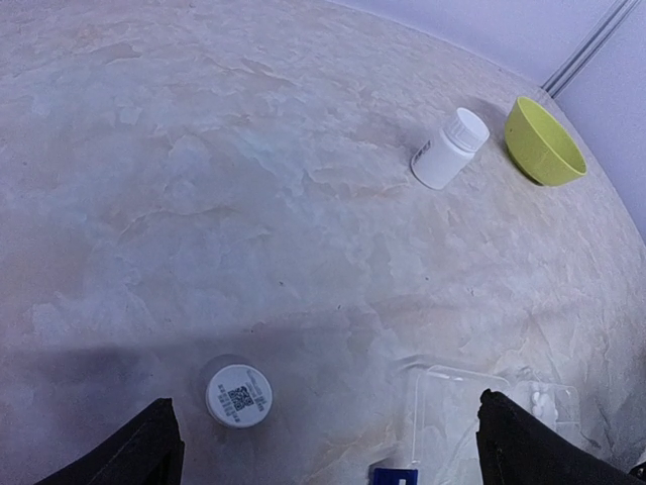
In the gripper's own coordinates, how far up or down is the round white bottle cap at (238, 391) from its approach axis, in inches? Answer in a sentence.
In gripper coordinates, the vertical correction needed to align with the round white bottle cap at (238, 391) is 0.8 inches down.
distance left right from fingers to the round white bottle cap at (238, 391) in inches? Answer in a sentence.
The left/right gap between the gripper fingers and the round white bottle cap at (238, 391) measures 1.3 inches left.
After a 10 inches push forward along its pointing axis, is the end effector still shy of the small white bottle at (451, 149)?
no
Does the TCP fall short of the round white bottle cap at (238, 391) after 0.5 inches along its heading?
yes
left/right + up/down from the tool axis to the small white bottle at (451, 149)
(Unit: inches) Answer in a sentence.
The gripper is lined up with the small white bottle at (451, 149) once it moves 3.3 inches right and 1.8 inches up.
